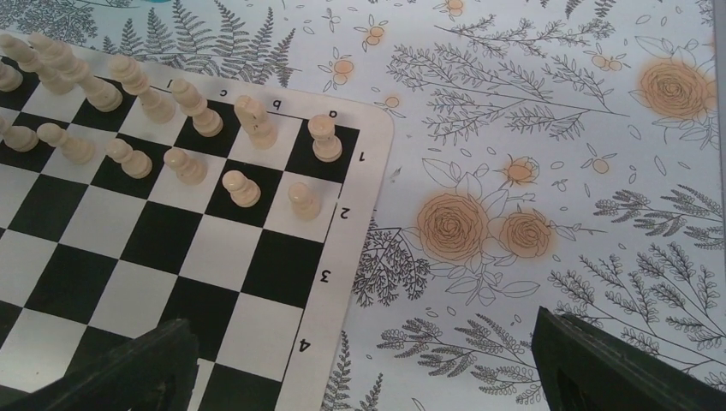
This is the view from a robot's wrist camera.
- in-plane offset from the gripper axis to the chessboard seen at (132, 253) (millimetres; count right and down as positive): (-137, 40)
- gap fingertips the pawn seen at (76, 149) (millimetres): 229
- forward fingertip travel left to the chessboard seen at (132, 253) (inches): 4
